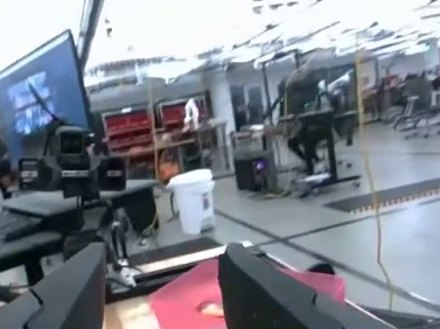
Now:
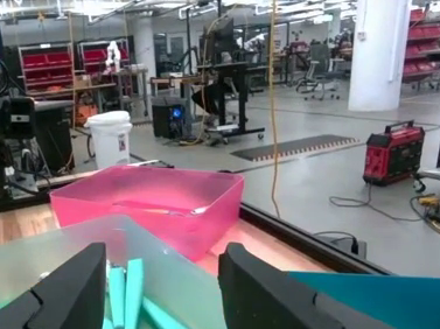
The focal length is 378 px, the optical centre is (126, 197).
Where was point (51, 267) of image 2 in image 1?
out of view
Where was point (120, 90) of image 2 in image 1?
[200, 145]
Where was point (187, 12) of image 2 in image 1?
[263, 63]
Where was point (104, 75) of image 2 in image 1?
[183, 133]
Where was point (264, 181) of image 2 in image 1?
[366, 238]
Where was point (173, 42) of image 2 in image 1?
[250, 92]
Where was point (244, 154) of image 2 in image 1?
[340, 205]
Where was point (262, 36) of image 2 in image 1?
[346, 76]
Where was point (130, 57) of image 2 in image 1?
[207, 112]
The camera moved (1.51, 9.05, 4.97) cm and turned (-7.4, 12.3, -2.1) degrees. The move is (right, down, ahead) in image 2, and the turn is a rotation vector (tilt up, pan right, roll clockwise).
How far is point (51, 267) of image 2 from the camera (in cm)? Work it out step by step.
Same point in image 1: out of view, so can't triangulate
Depth ≈ 45.8 cm
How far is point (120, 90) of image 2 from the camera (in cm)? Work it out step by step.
Same point in image 1: (200, 145)
Lens distortion: small
With the camera's turn undone = (200, 145) rotated by (7.4, -12.3, 2.1) degrees = (121, 97)
Disparity in y = 97 - 90 = 7 px, too small to triangulate
Depth ≈ 529.1 cm
